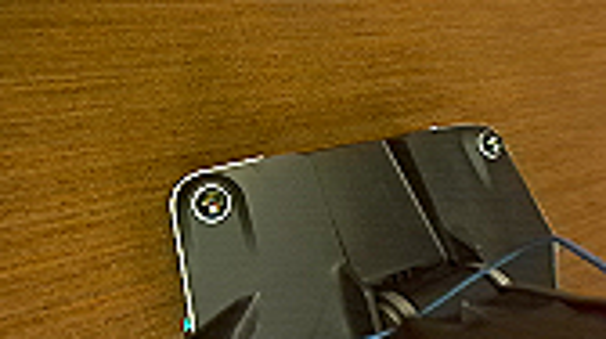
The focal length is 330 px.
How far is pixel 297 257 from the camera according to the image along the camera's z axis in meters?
0.475

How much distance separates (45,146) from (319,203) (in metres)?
0.624

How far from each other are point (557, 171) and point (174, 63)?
1.148m

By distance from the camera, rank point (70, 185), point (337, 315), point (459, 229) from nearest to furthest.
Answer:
1. point (337, 315)
2. point (459, 229)
3. point (70, 185)

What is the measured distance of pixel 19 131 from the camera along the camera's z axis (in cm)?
70.3

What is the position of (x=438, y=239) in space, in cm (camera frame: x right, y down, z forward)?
(23.4, 12.0, 56.6)

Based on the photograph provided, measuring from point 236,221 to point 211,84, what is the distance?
1.575ft

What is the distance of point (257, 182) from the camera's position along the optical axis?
19.78 inches

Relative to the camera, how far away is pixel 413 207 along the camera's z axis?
0.593 m

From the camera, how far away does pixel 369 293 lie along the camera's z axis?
1.454 ft

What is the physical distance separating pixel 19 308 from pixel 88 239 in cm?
16.1

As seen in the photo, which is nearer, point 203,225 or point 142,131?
point 203,225

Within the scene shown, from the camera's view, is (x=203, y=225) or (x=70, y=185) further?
(x=70, y=185)

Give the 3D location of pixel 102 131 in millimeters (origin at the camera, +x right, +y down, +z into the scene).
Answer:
(-456, -88, 747)

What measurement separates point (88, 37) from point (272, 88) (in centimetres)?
45.3

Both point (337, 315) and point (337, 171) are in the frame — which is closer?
point (337, 315)

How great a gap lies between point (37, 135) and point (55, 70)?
0.160 m

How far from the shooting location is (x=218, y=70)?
0.840m

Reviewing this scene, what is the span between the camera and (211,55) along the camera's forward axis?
33.23 inches

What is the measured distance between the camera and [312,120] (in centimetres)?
85.9

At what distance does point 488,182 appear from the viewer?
24.48 inches

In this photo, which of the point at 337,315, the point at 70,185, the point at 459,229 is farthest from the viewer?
the point at 70,185

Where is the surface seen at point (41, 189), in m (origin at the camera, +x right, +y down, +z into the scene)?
(-0.547, 0.040, 0.685)
